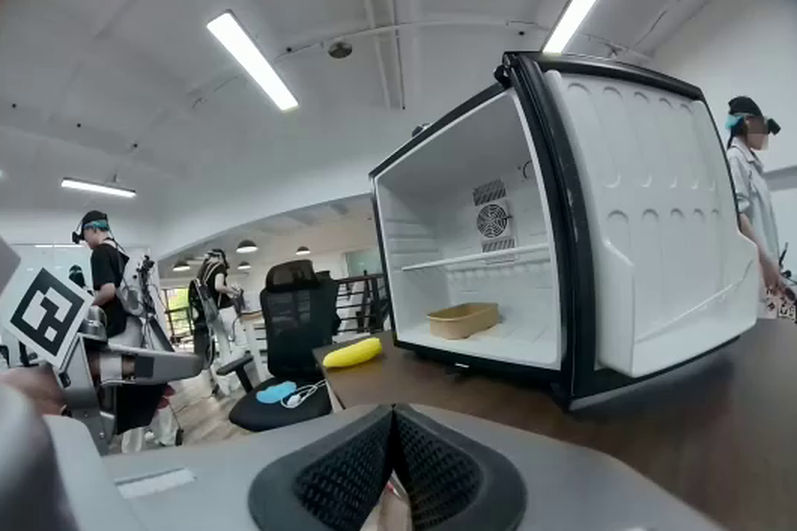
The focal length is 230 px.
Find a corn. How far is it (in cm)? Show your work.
Location: (351, 354)
Edge pixels: (325, 366), (381, 343)
Size in the image = sqrt((381 - 325)^2 + (366 - 343)^2) = 61 px
Physical size: about 15.7 cm
Distance = focal length * physical size / size in the image = 230 * 15.7 / 61 = 59.2 cm
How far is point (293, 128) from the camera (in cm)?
264.5
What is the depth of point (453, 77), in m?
2.279
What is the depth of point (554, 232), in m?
0.238
